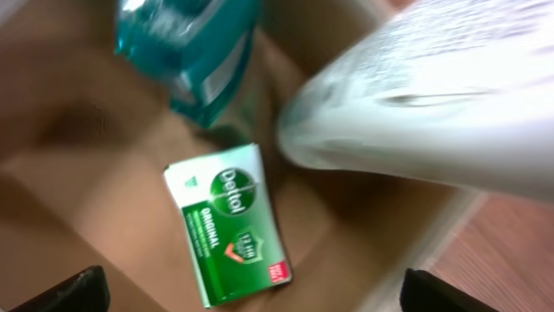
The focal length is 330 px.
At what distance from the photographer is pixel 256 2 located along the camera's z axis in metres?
0.121

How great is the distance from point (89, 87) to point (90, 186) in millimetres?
64

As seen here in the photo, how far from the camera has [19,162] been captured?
7.70 inches

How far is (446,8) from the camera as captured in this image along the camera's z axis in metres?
0.079

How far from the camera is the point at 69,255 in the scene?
0.593ft

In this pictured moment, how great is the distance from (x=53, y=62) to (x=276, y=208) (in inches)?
6.10

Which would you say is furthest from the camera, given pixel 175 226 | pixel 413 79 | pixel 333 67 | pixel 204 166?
pixel 175 226

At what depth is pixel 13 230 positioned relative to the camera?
0.161 metres

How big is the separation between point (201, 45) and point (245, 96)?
0.411 ft

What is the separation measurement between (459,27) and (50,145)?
224mm

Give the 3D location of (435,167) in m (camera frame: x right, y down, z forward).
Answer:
(0.032, 0.002, 0.068)

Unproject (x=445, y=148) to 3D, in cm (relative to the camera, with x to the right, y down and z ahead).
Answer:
(3.1, -0.1, 6.2)

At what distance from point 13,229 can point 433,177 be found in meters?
0.196

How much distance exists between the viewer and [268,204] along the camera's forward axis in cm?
19.6

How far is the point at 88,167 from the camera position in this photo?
204mm

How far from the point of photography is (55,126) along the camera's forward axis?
7.87 inches

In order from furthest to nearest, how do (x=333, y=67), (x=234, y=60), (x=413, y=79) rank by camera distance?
(x=234, y=60)
(x=333, y=67)
(x=413, y=79)

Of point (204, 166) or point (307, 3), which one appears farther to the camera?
point (204, 166)

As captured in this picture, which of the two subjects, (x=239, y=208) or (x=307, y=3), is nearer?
(x=307, y=3)

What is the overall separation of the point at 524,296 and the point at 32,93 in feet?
1.182

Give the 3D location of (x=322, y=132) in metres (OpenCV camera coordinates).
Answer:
(0.016, -0.008, 0.119)

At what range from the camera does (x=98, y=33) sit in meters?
0.185

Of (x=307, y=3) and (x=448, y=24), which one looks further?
(x=307, y=3)
